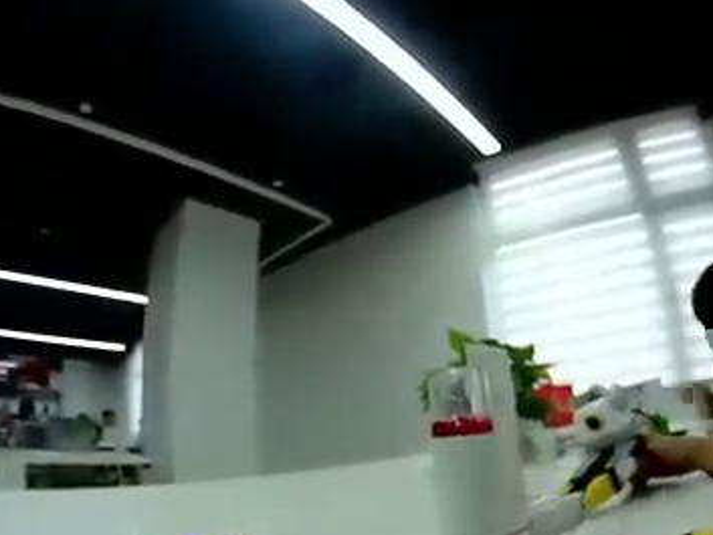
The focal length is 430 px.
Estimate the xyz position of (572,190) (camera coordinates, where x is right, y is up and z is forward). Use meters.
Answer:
(1.399, 0.562, 2.576)

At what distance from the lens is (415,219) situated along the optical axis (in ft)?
10.967

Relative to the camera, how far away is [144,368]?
2.996 m

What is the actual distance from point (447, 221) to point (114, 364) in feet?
16.587

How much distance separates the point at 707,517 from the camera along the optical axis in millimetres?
243

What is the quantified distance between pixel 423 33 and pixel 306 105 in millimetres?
912

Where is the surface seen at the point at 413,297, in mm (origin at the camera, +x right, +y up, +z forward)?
(416, -223, 3129)

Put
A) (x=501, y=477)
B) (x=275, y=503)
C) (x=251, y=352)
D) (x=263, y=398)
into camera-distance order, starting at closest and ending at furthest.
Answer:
(x=501, y=477)
(x=275, y=503)
(x=251, y=352)
(x=263, y=398)

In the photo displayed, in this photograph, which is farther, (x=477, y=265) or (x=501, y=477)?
(x=477, y=265)

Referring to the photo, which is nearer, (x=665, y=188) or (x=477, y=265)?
(x=665, y=188)

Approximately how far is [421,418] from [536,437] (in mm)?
1943

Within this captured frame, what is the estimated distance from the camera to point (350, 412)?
322.7cm

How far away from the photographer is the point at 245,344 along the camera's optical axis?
3.115m

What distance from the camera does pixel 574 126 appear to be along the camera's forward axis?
2.641 m

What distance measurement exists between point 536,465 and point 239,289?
8.993 feet

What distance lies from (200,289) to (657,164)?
321.3cm

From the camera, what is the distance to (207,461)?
255.5cm

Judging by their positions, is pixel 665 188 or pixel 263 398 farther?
pixel 263 398

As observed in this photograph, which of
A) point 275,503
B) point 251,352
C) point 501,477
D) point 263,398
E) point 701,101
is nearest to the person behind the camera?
point 501,477

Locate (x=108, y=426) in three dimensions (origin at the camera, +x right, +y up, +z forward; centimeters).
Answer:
(-321.1, -172.8, 443.5)

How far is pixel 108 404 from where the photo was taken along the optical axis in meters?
5.054

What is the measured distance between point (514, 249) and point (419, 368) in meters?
1.058

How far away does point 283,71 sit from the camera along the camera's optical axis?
8.074 ft
